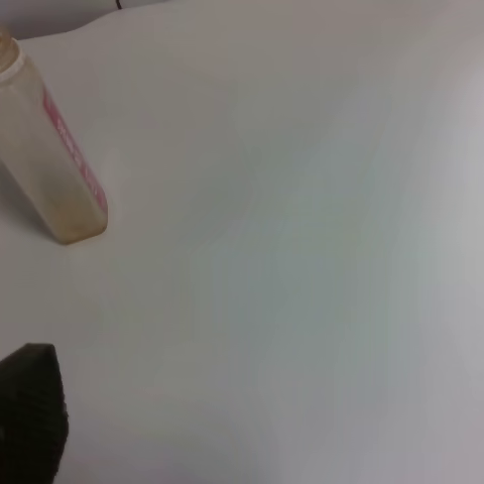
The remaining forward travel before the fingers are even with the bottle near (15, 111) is 247 mm.
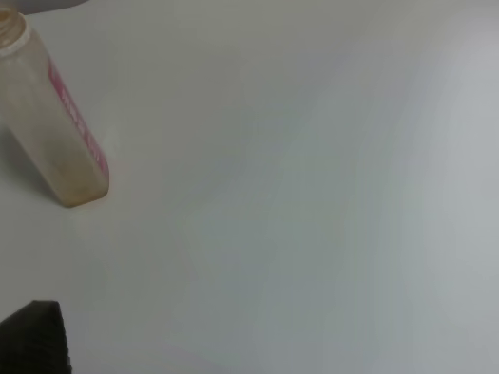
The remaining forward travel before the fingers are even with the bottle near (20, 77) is 246 mm.
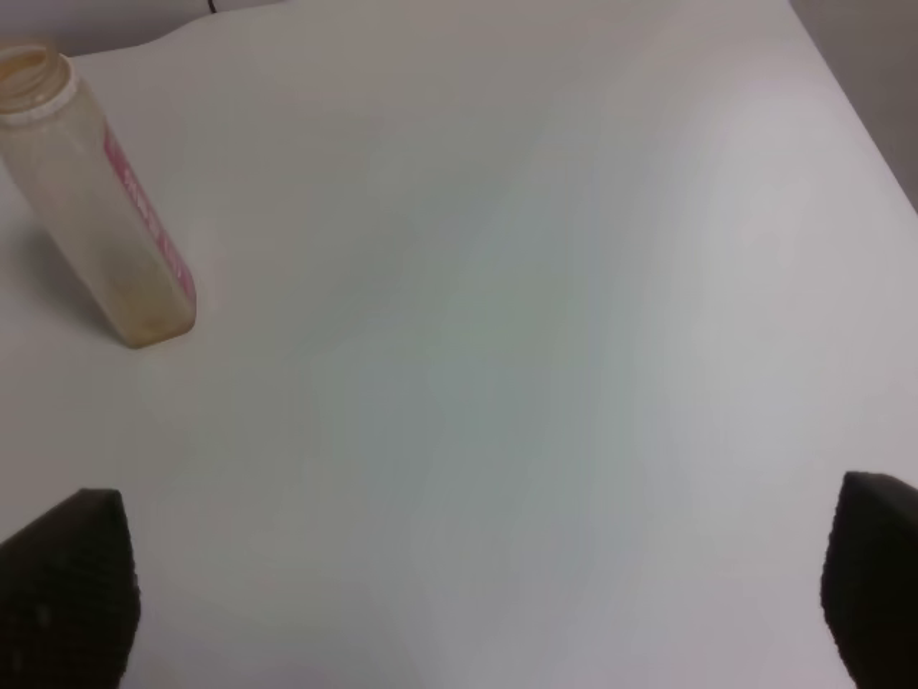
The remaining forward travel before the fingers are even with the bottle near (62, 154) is 246 mm.
